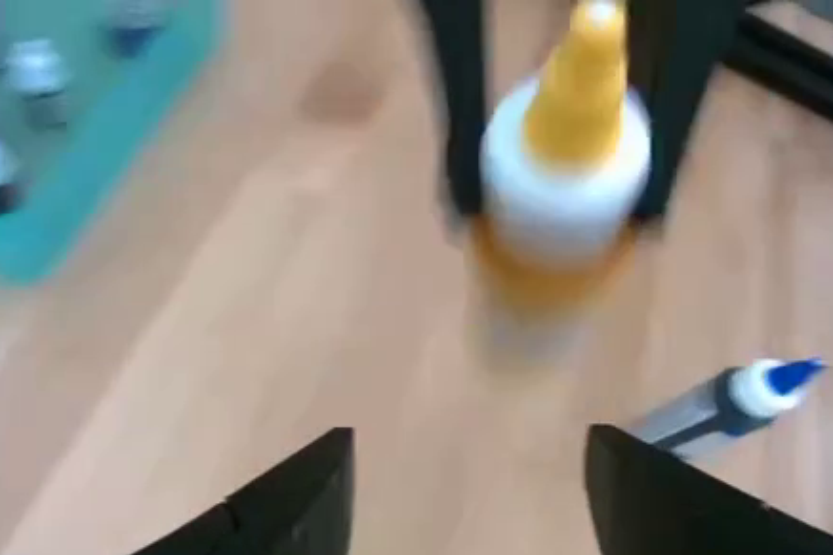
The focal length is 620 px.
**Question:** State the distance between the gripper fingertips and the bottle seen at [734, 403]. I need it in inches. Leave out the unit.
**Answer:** 10.1

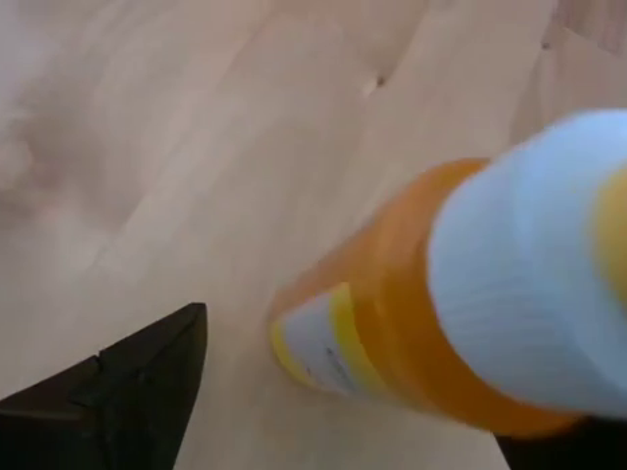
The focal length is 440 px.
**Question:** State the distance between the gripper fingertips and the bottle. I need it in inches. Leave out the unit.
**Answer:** 2.9

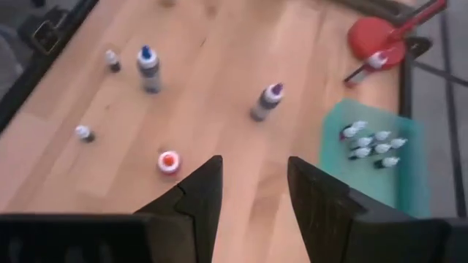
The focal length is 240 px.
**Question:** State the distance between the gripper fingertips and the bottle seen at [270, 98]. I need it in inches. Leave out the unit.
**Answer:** 11.6

